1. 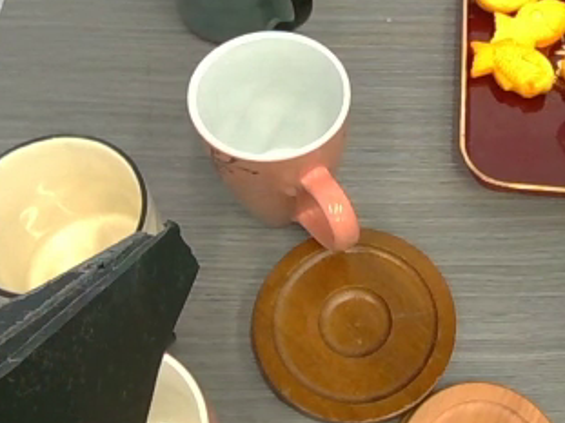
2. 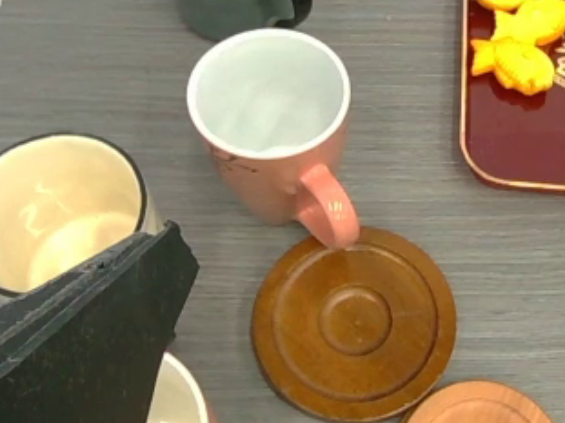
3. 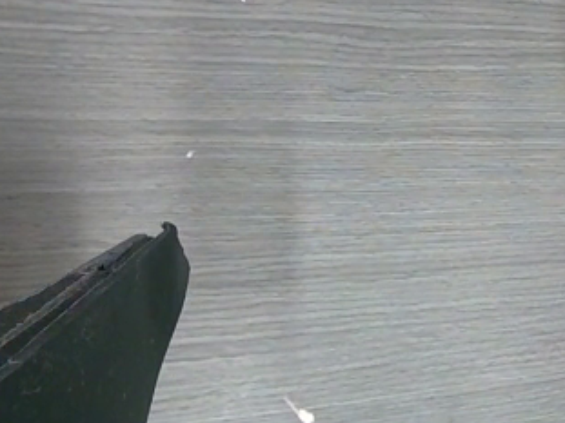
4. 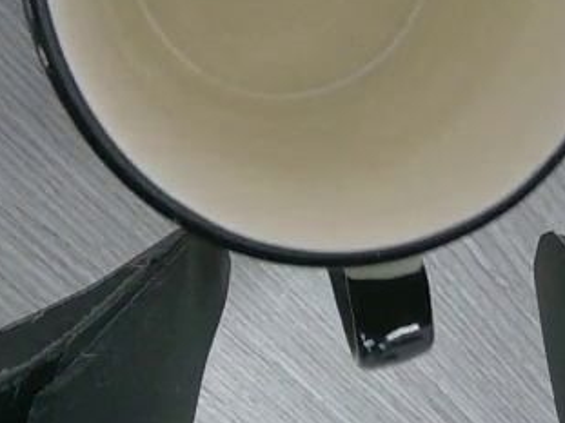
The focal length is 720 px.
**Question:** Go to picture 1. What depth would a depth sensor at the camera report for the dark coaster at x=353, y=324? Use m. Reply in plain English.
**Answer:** Roughly 0.391 m.

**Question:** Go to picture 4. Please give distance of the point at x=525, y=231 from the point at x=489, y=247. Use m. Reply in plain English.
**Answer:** About 0.013 m, straight-line.

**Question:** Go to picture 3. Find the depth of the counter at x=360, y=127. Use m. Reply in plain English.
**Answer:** 0.327 m, roughly.

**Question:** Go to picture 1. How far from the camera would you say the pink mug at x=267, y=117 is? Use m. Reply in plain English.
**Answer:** 0.424 m from the camera.

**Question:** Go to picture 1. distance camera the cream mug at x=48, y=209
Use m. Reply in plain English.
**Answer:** Roughly 0.405 m.

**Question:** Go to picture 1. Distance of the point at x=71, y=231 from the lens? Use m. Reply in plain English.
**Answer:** Somewhere near 0.426 m.

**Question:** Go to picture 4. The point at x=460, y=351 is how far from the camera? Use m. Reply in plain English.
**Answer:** I'd estimate 0.226 m.

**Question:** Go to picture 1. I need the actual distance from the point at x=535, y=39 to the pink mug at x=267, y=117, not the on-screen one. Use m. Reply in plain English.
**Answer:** That's roughly 0.202 m.

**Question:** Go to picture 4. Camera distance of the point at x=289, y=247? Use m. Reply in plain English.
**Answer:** It's 0.107 m away.

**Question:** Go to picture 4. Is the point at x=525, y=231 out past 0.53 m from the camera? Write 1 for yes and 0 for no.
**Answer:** 0

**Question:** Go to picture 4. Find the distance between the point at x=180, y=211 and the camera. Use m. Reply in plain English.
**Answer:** About 0.102 m.

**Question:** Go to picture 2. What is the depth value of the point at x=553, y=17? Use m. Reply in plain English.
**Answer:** Its depth is about 0.475 m.

